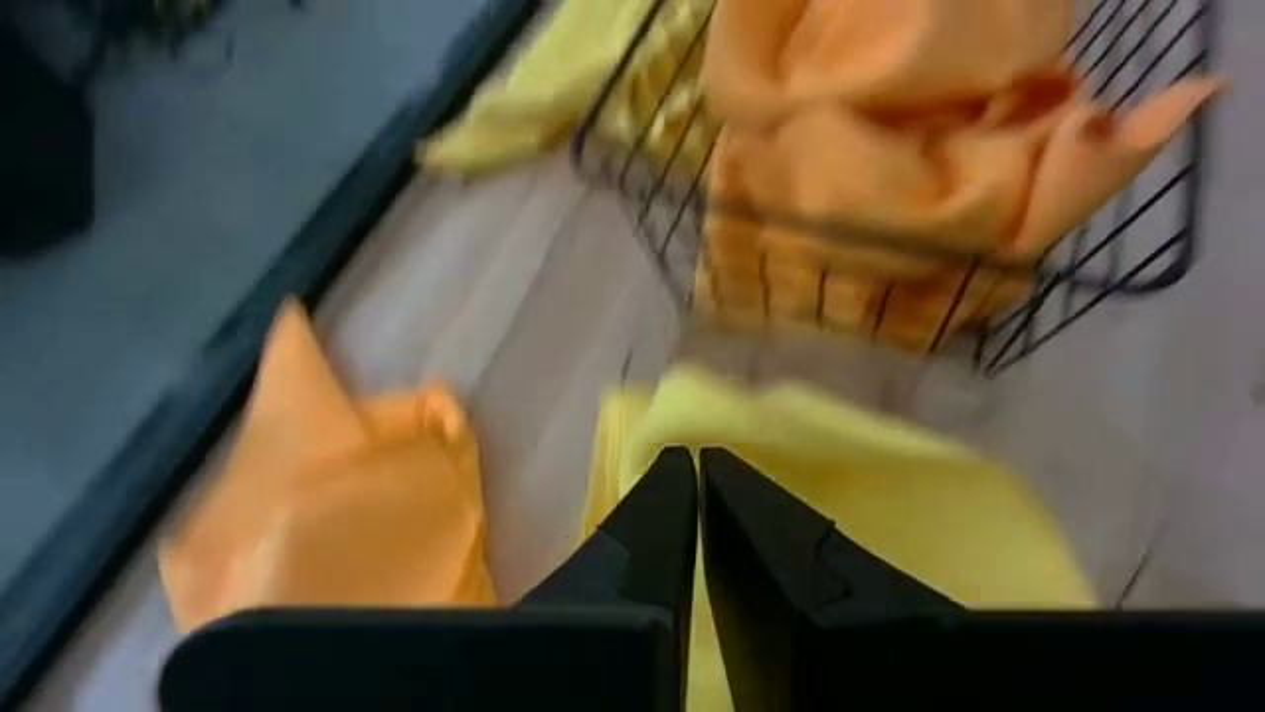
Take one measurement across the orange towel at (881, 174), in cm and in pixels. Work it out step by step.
Actual size ≈ 18.7 cm
Endpoints: (710, 174), (1135, 174)
Apparent size = 1135 - 710 = 425 px
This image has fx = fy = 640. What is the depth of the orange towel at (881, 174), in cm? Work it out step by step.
Distance = focal length * actual size / apparent size = 640 * 18.7 / 425 = 28.2 cm
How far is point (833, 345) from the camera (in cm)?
33.4
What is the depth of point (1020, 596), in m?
0.18
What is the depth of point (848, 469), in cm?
19.6
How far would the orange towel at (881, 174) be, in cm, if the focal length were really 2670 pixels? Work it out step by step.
Distance = focal length * actual size / apparent size = 2670 * 18.7 / 425 = 117.5 cm
